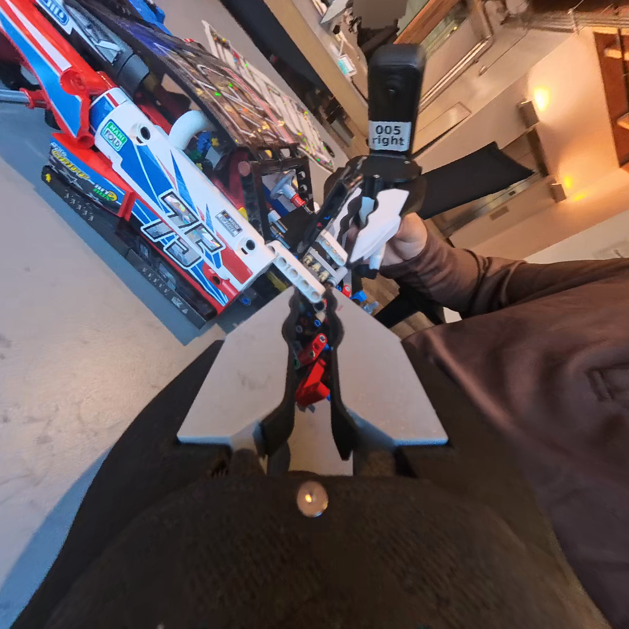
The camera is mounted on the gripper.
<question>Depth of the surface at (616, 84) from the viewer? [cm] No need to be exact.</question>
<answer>About 373 cm from the camera.</answer>
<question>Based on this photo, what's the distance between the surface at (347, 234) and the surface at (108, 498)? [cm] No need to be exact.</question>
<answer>That's roughly 27 cm.</answer>
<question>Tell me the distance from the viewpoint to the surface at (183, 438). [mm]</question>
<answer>Estimated at 64 mm.</answer>
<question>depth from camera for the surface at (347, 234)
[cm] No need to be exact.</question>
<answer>Around 28 cm.</answer>
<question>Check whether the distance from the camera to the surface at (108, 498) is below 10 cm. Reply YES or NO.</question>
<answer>YES</answer>
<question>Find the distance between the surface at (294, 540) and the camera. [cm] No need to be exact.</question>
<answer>Approximately 4 cm.</answer>
